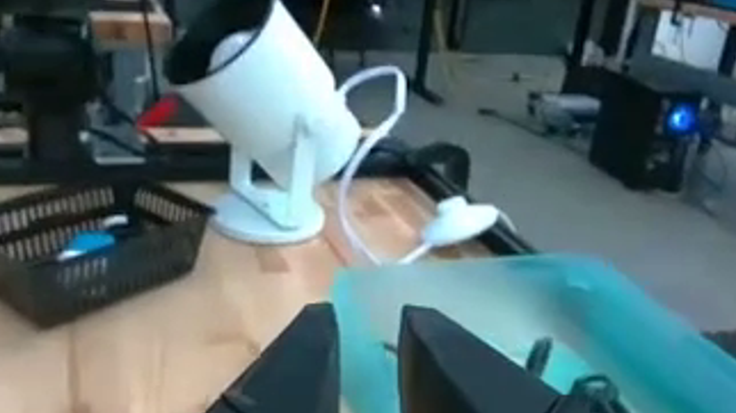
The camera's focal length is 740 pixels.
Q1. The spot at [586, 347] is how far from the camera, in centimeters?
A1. 49.2 cm.

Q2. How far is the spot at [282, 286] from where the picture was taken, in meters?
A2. The spot at [282, 286] sits about 0.547 m away.

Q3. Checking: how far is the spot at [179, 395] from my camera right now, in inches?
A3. 16.3 in.

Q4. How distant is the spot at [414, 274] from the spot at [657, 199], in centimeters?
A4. It comes to 305.1 cm.

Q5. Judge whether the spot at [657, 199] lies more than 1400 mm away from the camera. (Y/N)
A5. Y

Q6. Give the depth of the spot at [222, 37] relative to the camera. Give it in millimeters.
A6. Roughly 587 mm from the viewpoint.

